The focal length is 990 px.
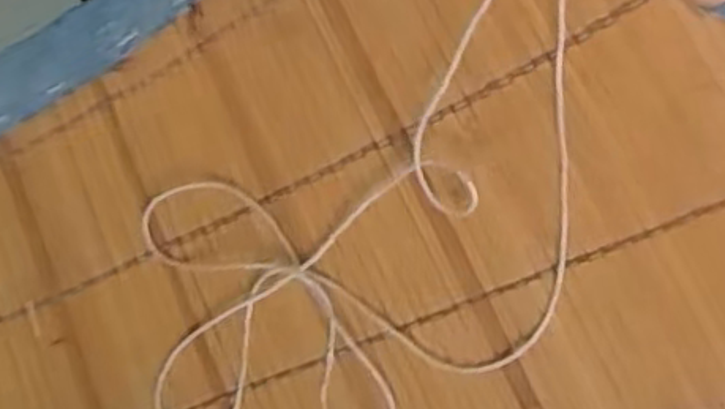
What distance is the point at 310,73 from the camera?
28.2cm

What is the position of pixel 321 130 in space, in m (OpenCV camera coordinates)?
(-0.012, -0.021, 0.284)

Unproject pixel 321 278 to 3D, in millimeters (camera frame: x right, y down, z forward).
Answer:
(-12, 22, 290)

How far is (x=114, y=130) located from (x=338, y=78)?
0.274 ft

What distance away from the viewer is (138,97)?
31.3 centimetres

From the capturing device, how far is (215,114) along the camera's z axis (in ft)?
0.989

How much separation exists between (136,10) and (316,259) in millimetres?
97

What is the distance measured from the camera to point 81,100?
12.67 inches

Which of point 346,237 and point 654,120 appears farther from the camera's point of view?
point 346,237

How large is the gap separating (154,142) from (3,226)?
0.062m

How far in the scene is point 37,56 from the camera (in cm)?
32.7

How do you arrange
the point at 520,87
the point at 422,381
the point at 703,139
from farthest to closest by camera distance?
the point at 422,381 → the point at 520,87 → the point at 703,139

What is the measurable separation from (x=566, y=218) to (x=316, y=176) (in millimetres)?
75

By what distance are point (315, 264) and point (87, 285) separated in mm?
81

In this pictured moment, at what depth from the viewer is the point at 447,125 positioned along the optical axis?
266 millimetres

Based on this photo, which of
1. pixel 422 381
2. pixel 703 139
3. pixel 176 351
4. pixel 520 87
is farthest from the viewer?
pixel 176 351

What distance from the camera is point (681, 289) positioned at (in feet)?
0.794

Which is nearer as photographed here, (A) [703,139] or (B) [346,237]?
(A) [703,139]

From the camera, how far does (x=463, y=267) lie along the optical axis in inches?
10.76

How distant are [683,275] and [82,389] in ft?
0.618

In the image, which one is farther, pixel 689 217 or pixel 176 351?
pixel 176 351

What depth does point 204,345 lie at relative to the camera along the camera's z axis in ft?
1.009

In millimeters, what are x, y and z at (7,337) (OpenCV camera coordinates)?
(-114, 43, 325)
